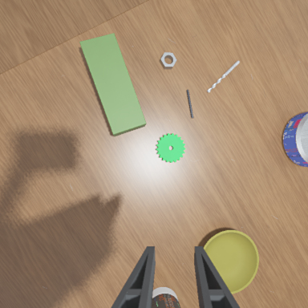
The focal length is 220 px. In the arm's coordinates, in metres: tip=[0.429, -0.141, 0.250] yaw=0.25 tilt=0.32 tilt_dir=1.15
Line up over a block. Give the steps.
Block: pixel (113, 83)
Where the gripper would land: (141, 186)
Offset right in the picture ≈ -0.035 m
Offset up in the picture ≈ 0.131 m
Picture right, in the arm's axes = (cos(yaw), sin(yaw)) = (cos(0.25), sin(0.25)) = (0.969, 0.247)
Picture up, in the arm's axes = (-sin(yaw), cos(yaw)) = (-0.247, 0.969)
Move = offset right × picture right + offset up × picture up = -0.035 × (0.969, 0.247) + 0.131 × (-0.247, 0.969) = (-0.066, 0.118) m
New position = tip + move = (0.429, -0.141) + (-0.066, 0.118) = (0.363, -0.023) m
Length of the move = √((-0.066)² + 0.118²) = 0.135 m
Lined up already (within 0.02 m)? 0.135 ≥ 0.02, so no
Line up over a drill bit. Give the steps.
Drill bit: pixel (224, 75)
Where the gripper would land: (141, 186)
Offset right in the picture ≈ 0.122 m
Offset up in the picture ≈ 0.160 m
Picture right, in the arm's axes = (cos(yaw), sin(yaw)) = (cos(0.25), sin(0.25)) = (0.969, 0.247)
Picture up, in the arm's axes = (-sin(yaw), cos(yaw)) = (-0.247, 0.969)
Move = offset right × picture right + offset up × picture up = 0.122 × (0.969, 0.247) + 0.160 × (-0.247, 0.969) = (0.079, 0.185) m
New position = tip + move = (0.429, -0.141) + (0.079, 0.185) = (0.508, 0.044) m
Length of the move = √(0.079² + 0.185²) = 0.201 m
Lined up already (within 0.02 m)? 0.201 ≥ 0.02, so no
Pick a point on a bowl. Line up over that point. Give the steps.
Bowl: pixel (233, 258)
Where the gripper would land: (141, 186)
Offset right in the picture ≈ 0.134 m
Offset up in the picture ≈ -0.109 m
Picture right, in the arm's axes = (cos(yaw), sin(yaw)) = (cos(0.25), sin(0.25)) = (0.969, 0.247)
Picture up, in the arm's axes = (-sin(yaw), cos(yaw)) = (-0.247, 0.969)
Move = offset right × picture right + offset up × picture up = 0.134 × (0.969, 0.247) + (-0.109) × (-0.247, 0.969) = (0.157, -0.073) m
New position = tip + move = (0.429, -0.141) + (0.157, -0.073) = (0.586, -0.214) m
Length of the move = √(0.157² + (-0.073)²) = 0.173 m
Lined up already (within 0.02 m)? 0.173 ≥ 0.02, so no
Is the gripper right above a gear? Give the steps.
Gear: pixel (165, 148)
Where the gripper would land: (141, 186)
Offset right in the picture ≈ 0.033 m
Offset up in the picture ≈ 0.053 m
Picture right, in the arm's axes = (cos(yaw), sin(yaw)) = (cos(0.25), sin(0.25)) = (0.969, 0.247)
Picture up, in the arm's axes = (-sin(yaw), cos(yaw)) = (-0.247, 0.969)
Move = offset right × picture right + offset up × picture up = 0.033 × (0.969, 0.247) + 0.053 × (-0.247, 0.969) = (0.019, 0.060) m
New position = tip + move = (0.429, -0.141) + (0.019, 0.060) = (0.448, -0.081) m
Length of the move = √(0.019² + 0.060²) = 0.063 m
Lined up (within 0.02 m)? 0.063 ≥ 0.02, so no
